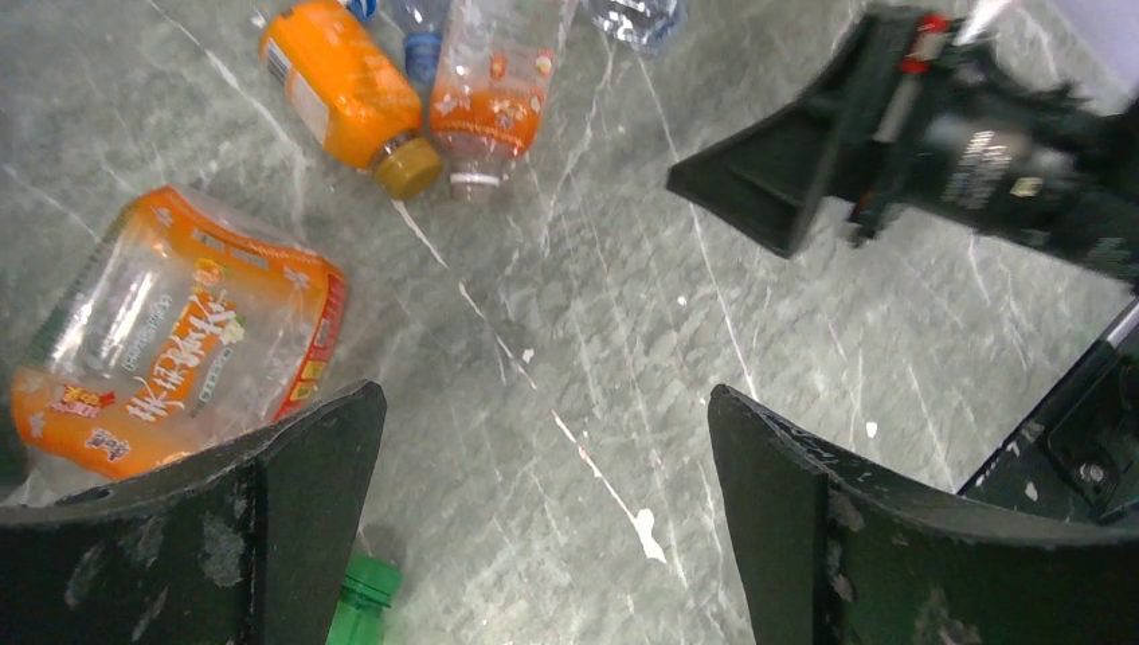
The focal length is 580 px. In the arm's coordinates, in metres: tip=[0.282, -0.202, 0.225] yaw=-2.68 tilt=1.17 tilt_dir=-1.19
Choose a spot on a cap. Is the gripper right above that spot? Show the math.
Cap: pixel (404, 174)
Spot straight below the gripper: (490, 447)
Offset right in the image: about -0.060 m
Offset up in the image: about 0.153 m
Image right, in the arm's axes = (cos(yaw), sin(yaw)) = (cos(-2.68), sin(-2.68)) = (-0.895, -0.445)
Image up, in the arm's axes = (-sin(yaw), cos(yaw)) = (0.445, -0.895)
Move = offset right * image right + offset up * image up = -0.060 * (-0.895, -0.445) + 0.153 * (0.445, -0.895) = (0.122, -0.110) m
Target = tip + move = (0.282, -0.202) + (0.122, -0.110) = (0.404, -0.312) m
Distance to move = sqrt(0.122^2 + (-0.110)^2) = 0.164 m
Lined up (within 0.02 m)? 0.164 >= 0.02, so no
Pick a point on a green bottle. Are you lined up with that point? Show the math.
Green bottle: pixel (370, 587)
Spot straight below the gripper: (490, 447)
Offset right in the image: about -0.059 m
Offset up in the image: about -0.074 m
Image right, in the arm's axes = (cos(yaw), sin(yaw)) = (cos(-2.68), sin(-2.68)) = (-0.895, -0.445)
Image up, in the arm's axes = (-sin(yaw), cos(yaw)) = (0.445, -0.895)
Move = offset right * image right + offset up * image up = -0.059 * (-0.895, -0.445) + (-0.074) * (0.445, -0.895) = (0.020, 0.092) m
Target = tip + move = (0.282, -0.202) + (0.020, 0.092) = (0.302, -0.110) m
Distance to move = sqrt(0.020^2 + 0.092^2) = 0.094 m
Lined up (within 0.02 m)? 0.094 >= 0.02, so no
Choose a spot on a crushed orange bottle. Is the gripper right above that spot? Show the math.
Crushed orange bottle: pixel (353, 100)
Spot straight below the gripper: (490, 447)
Offset right in the image: about -0.090 m
Offset up in the image: about 0.185 m
Image right, in the arm's axes = (cos(yaw), sin(yaw)) = (cos(-2.68), sin(-2.68)) = (-0.895, -0.445)
Image up, in the arm's axes = (-sin(yaw), cos(yaw)) = (0.445, -0.895)
Move = offset right * image right + offset up * image up = -0.090 * (-0.895, -0.445) + 0.185 * (0.445, -0.895) = (0.163, -0.126) m
Target = tip + move = (0.282, -0.202) + (0.163, -0.126) = (0.445, -0.328) m
Distance to move = sqrt(0.163^2 + (-0.126)^2) = 0.206 m
Lined up (within 0.02 m)? 0.206 >= 0.02, so no
